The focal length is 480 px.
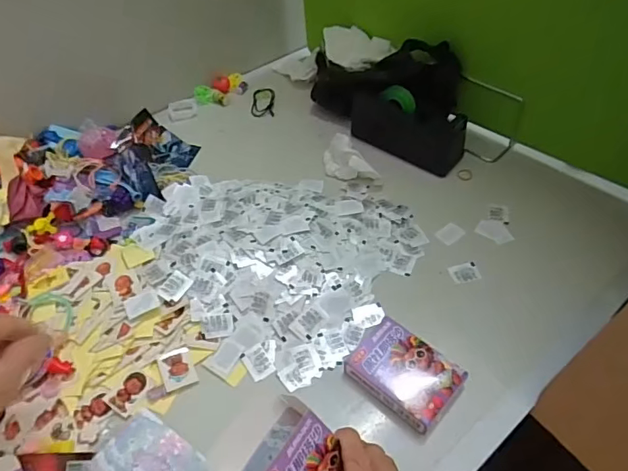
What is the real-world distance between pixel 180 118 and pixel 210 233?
0.260 metres

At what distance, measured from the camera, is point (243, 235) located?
52.8 cm

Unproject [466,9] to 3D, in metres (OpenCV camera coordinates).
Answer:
(0.204, -0.302, 0.648)

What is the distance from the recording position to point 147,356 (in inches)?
18.28

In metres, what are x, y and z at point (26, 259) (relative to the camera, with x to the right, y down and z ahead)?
(-0.323, 0.027, 0.545)

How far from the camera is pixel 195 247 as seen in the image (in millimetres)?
526

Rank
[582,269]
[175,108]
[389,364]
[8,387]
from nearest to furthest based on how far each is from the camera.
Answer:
[8,387] → [389,364] → [582,269] → [175,108]

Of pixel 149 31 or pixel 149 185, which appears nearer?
pixel 149 185

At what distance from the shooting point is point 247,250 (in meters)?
0.515

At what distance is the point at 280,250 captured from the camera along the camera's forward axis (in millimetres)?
511

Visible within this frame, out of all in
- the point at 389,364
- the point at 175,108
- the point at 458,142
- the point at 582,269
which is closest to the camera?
the point at 389,364

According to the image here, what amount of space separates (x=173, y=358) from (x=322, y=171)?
0.305 metres

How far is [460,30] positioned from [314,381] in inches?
19.99

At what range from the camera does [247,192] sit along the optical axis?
58.8 centimetres

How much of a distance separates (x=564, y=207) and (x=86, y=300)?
23.23 inches

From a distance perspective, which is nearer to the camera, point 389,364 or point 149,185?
point 389,364

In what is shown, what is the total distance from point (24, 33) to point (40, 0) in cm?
5.2

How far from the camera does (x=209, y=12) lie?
786 millimetres

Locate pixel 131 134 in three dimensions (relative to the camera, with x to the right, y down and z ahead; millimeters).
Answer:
(-237, -131, 629)

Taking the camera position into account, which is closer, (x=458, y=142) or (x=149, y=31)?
(x=458, y=142)

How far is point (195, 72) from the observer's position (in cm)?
81.2

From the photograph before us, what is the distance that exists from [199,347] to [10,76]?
52.5cm

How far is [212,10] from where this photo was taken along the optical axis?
0.785 m
